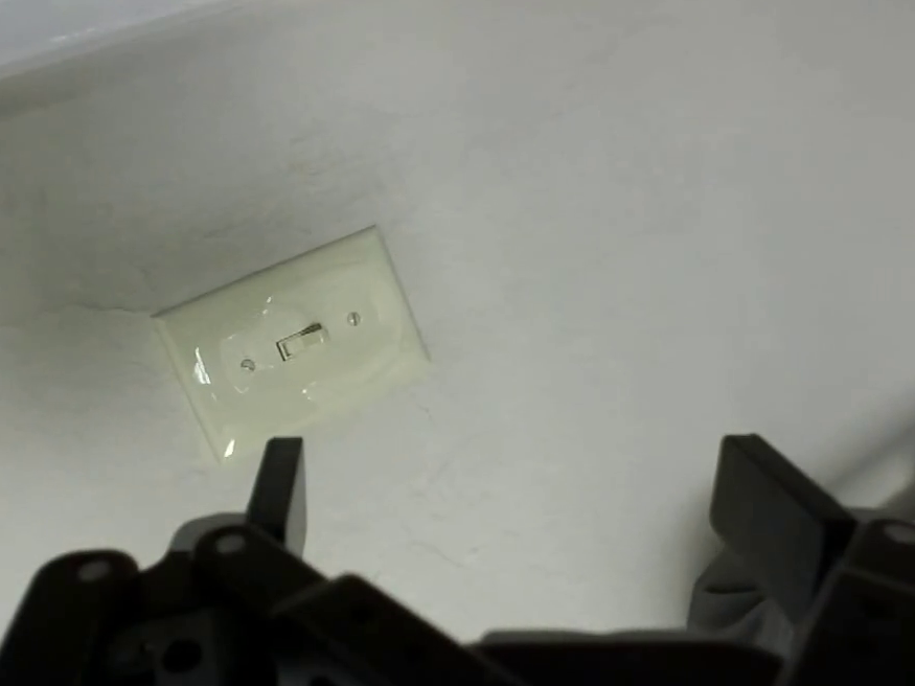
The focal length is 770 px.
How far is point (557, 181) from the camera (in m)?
0.439
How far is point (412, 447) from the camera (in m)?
0.414
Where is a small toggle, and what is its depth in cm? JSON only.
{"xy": [301, 342], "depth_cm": 38.9}
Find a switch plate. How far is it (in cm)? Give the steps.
Pixel: (367, 344)
Endpoints: (185, 392), (404, 297)
Size in pixels = √((404 − 185)² + (392 − 297)²) = 239 px
Physical size ≈ 12.3 cm
Distance = focal length × physical size ÷ size in pixels = 770 × 12.3 ÷ 239 = 39.6 cm
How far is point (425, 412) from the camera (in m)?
0.416
